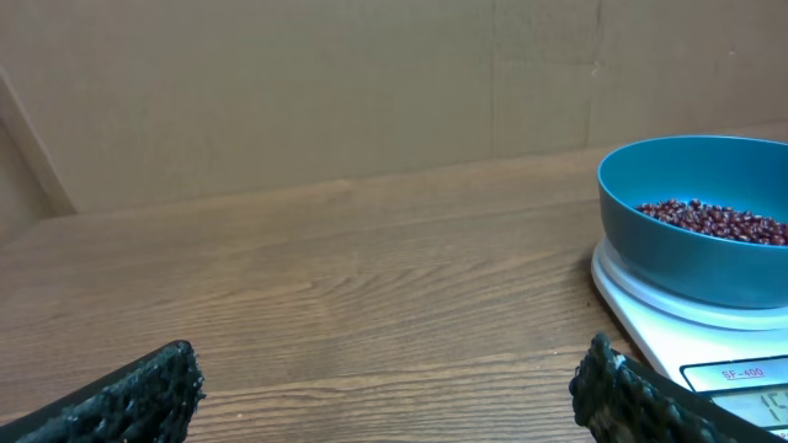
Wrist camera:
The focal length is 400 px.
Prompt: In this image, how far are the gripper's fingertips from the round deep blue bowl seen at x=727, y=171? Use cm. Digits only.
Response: 37.9

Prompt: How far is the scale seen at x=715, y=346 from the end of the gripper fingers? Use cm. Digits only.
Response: 26.6

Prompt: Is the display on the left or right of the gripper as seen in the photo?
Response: right

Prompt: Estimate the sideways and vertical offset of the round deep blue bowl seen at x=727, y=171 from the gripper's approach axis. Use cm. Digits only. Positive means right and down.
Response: (28.2, 3.7)

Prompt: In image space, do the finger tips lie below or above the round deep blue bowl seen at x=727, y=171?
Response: below

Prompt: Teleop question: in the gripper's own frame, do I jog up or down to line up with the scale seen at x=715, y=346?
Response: down

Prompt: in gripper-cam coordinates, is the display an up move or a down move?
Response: down

